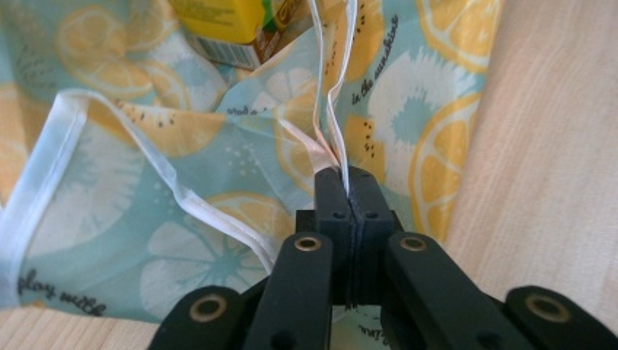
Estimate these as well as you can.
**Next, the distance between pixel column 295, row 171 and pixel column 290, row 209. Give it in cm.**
1.6 cm

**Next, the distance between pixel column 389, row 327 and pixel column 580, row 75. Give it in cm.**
16.9 cm

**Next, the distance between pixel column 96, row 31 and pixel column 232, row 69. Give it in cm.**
6.8 cm

